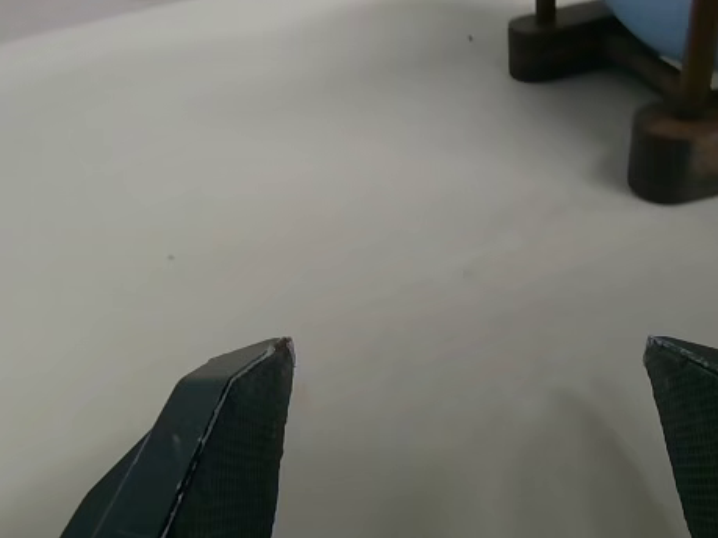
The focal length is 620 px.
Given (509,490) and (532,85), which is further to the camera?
(532,85)

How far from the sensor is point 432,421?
0.377 feet

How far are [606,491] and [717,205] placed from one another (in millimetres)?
97

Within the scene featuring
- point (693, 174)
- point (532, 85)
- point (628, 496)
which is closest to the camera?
point (628, 496)

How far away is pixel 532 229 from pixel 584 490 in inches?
3.09

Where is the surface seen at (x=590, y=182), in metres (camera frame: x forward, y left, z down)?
(0.175, -0.067, -0.025)

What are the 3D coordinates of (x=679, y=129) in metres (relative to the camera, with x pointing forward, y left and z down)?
(0.158, -0.085, -0.037)

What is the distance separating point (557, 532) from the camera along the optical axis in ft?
0.306

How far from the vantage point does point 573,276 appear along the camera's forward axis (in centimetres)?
14.3

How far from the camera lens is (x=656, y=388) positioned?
0.100 m

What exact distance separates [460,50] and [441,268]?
15.3 cm

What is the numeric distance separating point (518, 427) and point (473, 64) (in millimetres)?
186

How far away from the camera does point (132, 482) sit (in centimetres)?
6.4

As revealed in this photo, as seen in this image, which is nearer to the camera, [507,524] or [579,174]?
[507,524]

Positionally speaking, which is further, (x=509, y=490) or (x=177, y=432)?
(x=509, y=490)

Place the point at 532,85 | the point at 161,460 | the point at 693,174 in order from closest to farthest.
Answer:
1. the point at 161,460
2. the point at 693,174
3. the point at 532,85

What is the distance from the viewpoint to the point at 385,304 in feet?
0.476

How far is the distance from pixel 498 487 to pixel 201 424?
2.20 inches

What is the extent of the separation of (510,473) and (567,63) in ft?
0.594

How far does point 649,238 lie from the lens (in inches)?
5.91

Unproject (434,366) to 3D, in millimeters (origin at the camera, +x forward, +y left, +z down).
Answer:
(126, -16, 20)

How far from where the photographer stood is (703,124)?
0.158m

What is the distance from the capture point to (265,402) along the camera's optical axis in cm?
9.0
